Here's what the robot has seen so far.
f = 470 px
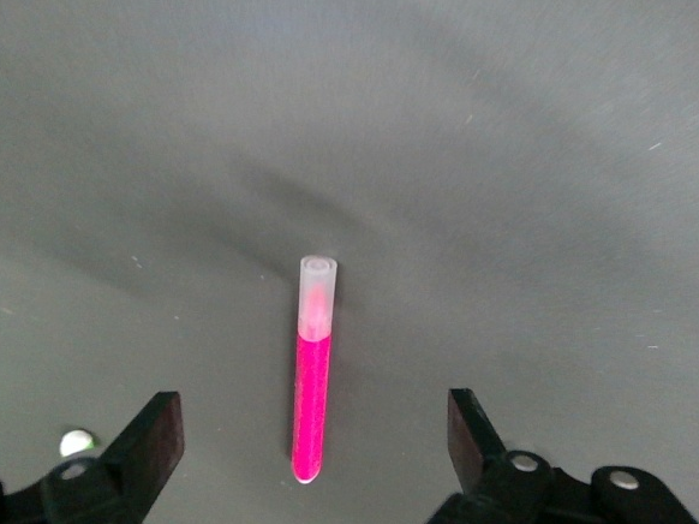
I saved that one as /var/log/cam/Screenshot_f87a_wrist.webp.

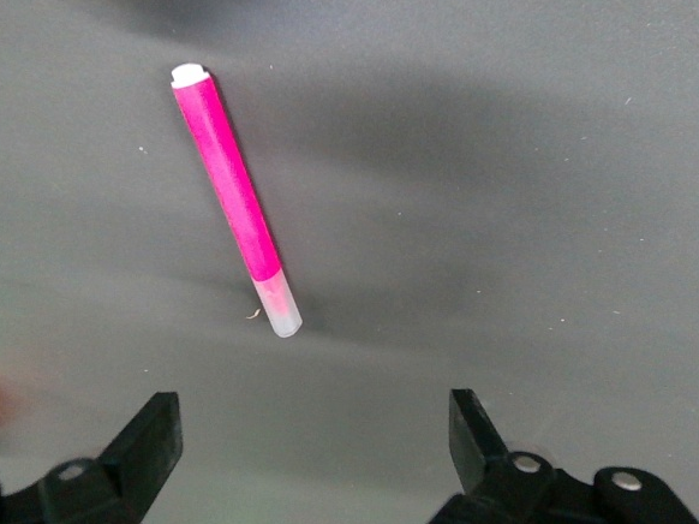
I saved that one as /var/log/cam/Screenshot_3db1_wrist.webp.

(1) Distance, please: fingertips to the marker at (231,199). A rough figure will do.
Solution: 10 centimeters
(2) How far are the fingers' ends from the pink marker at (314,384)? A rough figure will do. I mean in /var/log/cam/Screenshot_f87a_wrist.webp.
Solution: 6 centimeters
